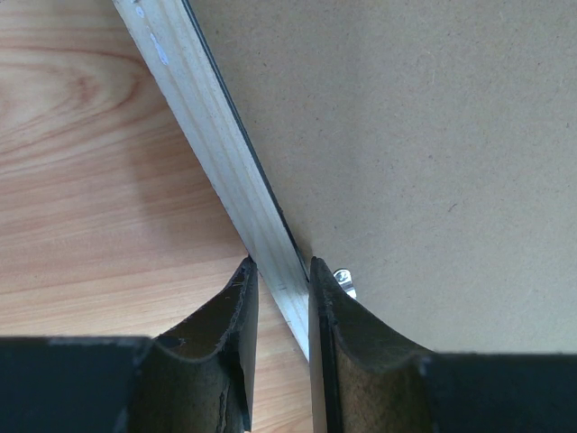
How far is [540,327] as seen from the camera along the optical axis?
21.0cm

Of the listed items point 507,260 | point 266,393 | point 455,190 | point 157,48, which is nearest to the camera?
point 157,48

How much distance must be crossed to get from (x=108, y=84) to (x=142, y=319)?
0.315 ft

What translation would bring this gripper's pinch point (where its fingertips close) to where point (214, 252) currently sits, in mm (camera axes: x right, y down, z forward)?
(-28, -5, 5)

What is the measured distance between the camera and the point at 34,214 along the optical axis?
0.429ft

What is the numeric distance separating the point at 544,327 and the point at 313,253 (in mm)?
147

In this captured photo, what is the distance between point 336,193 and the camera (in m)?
0.148

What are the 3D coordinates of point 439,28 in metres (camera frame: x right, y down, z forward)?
(0.048, -0.060, 0.123)

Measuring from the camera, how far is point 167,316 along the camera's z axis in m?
0.166

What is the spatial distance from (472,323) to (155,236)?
0.530 ft

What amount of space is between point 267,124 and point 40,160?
73 mm

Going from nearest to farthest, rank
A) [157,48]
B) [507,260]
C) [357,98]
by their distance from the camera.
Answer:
[157,48] → [357,98] → [507,260]

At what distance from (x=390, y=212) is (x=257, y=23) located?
8.5cm

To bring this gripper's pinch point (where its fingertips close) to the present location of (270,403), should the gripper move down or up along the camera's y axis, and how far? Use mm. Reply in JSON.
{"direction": "down", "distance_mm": 84}

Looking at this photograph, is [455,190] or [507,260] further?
[507,260]

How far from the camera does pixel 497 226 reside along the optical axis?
16.9cm

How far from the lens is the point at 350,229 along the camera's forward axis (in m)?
0.157

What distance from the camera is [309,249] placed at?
0.159m

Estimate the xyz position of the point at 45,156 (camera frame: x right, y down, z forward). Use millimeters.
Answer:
(-77, -19, 122)

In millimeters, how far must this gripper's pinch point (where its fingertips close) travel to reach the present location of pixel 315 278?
24

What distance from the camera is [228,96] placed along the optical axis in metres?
0.122

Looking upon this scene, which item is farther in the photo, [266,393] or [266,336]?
[266,393]

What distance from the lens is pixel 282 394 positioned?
21.1cm

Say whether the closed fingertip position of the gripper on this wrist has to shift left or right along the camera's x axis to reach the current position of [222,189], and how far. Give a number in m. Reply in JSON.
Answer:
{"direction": "left", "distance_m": 0.020}

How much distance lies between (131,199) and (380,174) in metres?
0.091

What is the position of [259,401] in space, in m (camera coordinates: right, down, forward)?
(-0.016, 0.101, 0.210)

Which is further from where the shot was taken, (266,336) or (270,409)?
(270,409)
